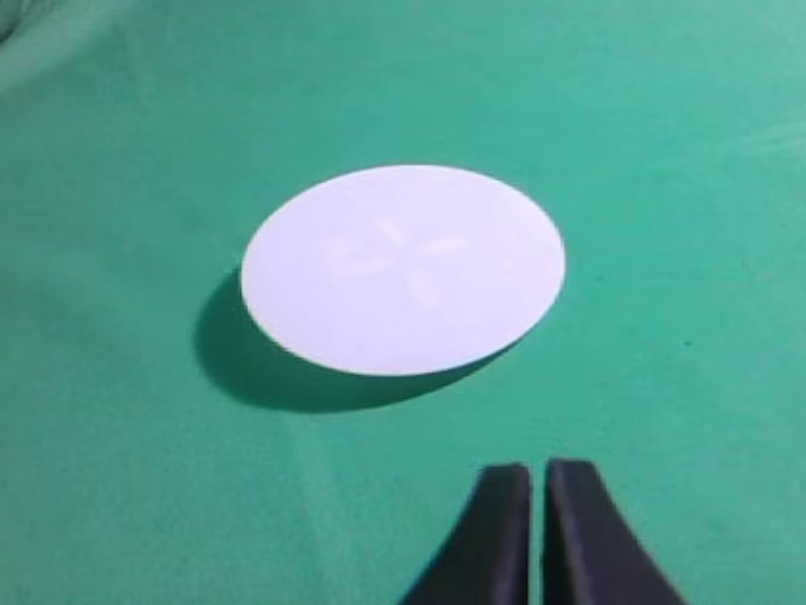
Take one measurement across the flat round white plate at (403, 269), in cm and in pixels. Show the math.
Physical span ~ 11.9 cm
Edges: (240, 270), (565, 270)
Span in the image = 565 - 240 = 325 px
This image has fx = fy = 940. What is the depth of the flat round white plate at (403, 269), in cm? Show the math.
Depth = focal length * physical span / span in the image = 940 * 11.9 / 325 = 34.4 cm
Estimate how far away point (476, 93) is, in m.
0.456
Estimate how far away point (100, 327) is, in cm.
35.3
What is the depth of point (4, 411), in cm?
32.4
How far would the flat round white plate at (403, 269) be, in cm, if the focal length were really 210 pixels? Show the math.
Depth = focal length * physical span / span in the image = 210 * 11.9 / 325 = 7.7 cm
